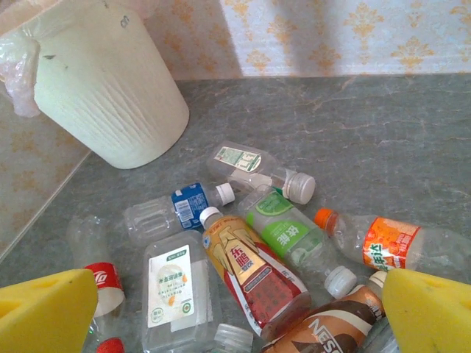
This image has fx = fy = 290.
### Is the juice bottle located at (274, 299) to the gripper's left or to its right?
Right.

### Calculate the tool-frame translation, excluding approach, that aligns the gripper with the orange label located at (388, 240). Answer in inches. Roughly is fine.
Right by 6 inches and down by 4 inches.

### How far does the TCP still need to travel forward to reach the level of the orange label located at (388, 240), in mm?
~157 millimetres.

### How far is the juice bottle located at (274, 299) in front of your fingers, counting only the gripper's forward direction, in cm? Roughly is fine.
~13 centimetres.

